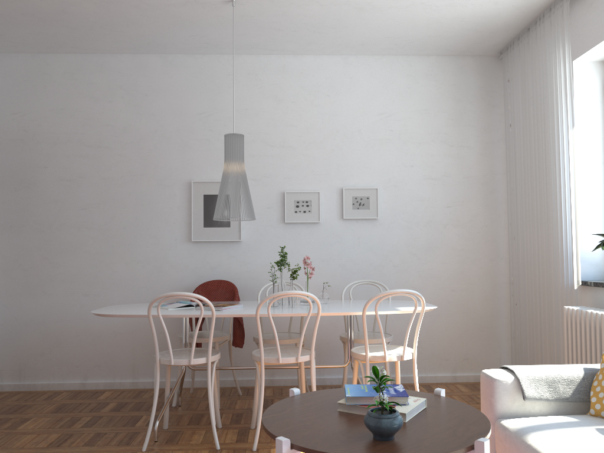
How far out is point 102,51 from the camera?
14.9 ft

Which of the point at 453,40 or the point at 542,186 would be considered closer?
the point at 542,186

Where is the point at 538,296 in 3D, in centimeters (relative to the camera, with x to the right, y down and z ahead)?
(180, 46, 399)

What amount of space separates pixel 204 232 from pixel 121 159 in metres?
0.97

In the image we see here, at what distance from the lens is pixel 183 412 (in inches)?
149

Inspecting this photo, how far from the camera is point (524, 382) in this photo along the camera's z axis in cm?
220

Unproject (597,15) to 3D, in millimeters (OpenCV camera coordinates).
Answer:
(1883, -1404, 3329)

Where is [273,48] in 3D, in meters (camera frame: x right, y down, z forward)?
(-0.25, -1.61, 4.49)

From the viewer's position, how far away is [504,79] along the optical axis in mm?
4508

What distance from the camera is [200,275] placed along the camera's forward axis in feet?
14.9

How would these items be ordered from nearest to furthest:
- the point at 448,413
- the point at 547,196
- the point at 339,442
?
the point at 339,442 < the point at 448,413 < the point at 547,196

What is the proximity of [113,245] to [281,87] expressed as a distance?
2.02 meters

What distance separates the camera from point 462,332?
462 cm

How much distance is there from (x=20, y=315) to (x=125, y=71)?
2.29m

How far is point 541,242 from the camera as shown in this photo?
390cm

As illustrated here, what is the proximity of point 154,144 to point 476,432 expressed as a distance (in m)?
3.91

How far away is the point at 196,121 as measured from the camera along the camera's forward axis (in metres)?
4.60

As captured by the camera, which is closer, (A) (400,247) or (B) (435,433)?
(B) (435,433)

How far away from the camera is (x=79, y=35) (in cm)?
420

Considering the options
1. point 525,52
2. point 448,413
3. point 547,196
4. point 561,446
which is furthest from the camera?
point 525,52

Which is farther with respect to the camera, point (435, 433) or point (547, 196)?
point (547, 196)

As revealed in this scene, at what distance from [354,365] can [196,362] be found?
1007mm

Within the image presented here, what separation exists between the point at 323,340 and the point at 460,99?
8.09ft
